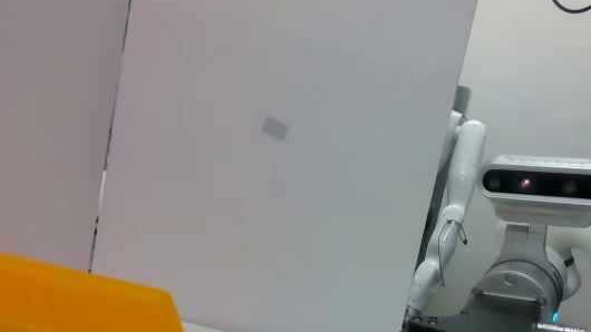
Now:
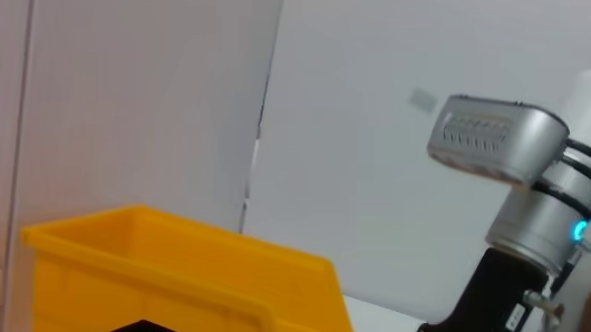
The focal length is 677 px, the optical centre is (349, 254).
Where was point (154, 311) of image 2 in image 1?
out of view
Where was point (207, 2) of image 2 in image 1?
[38, 29]
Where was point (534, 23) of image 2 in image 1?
[377, 56]
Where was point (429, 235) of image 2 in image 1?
[289, 262]
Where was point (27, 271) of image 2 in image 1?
out of view
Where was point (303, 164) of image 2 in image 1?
[157, 193]
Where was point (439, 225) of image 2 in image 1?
[298, 251]
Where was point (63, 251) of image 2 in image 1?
out of view
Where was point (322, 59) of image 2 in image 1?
[172, 88]
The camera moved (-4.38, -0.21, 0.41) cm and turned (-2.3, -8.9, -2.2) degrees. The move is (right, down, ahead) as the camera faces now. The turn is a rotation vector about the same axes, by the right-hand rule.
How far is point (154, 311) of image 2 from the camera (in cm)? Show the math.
Same point in image 1: out of view, so can't triangulate
Estimated depth ≈ 45.3 cm
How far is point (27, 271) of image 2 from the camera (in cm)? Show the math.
Same point in image 1: out of view, so can't triangulate
Estimated depth ≈ 52.9 cm
